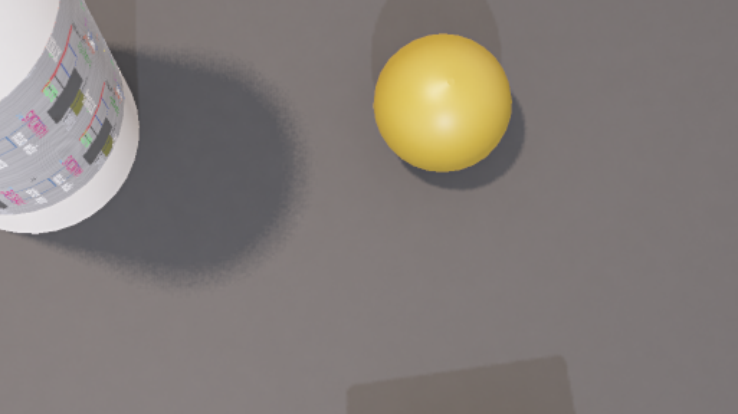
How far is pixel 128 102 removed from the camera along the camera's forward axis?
44.8 centimetres

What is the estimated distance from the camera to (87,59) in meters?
0.363

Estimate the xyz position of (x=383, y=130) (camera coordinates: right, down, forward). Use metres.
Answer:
(0.006, -0.031, 0.445)

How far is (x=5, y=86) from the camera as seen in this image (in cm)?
31.0

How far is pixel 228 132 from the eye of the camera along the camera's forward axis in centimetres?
47.5

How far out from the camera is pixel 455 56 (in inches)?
16.95

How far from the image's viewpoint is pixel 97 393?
0.450 metres

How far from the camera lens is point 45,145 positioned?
366 millimetres

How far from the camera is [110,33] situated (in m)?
0.482

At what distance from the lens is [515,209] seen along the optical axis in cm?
47.5
